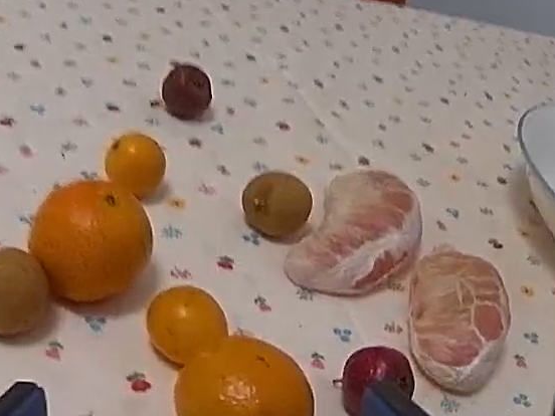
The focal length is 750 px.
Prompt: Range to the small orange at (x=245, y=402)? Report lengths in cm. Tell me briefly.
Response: Close to 19.1 cm.

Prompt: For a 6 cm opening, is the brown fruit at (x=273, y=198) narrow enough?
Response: Yes.

